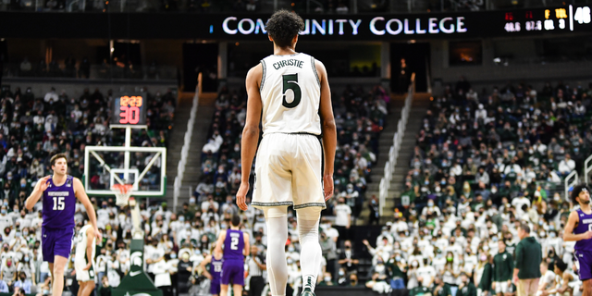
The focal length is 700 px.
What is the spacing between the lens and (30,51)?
105 feet

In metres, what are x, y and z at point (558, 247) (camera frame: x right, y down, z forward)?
(6.50, 2.47, 17.48)

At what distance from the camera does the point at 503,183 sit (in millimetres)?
21719

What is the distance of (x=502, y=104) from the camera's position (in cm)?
2708

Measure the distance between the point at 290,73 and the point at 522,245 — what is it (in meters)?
8.58

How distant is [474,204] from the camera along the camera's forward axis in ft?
66.9

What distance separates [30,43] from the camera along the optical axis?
105 feet

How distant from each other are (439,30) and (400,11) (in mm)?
2351

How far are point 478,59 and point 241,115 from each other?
433 inches

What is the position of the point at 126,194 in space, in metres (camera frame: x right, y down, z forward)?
(-4.00, 1.10, 16.59)

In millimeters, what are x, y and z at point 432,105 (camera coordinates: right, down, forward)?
(5443, -1679, 28125)

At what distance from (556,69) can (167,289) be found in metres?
19.8

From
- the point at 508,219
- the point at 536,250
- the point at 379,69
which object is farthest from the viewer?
the point at 379,69

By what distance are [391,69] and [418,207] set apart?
12.4 m

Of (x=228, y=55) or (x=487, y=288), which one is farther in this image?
(x=228, y=55)

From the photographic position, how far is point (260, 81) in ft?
17.9

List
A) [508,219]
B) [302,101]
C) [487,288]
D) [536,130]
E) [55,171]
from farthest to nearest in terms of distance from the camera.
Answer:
[536,130] → [508,219] → [487,288] → [55,171] → [302,101]

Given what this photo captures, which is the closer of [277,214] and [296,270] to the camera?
[277,214]

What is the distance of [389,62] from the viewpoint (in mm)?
31703

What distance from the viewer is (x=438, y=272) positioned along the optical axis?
17.1 metres

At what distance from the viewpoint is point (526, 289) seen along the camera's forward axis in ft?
42.9

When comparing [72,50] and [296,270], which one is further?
[72,50]

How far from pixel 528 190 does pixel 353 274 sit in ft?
22.0
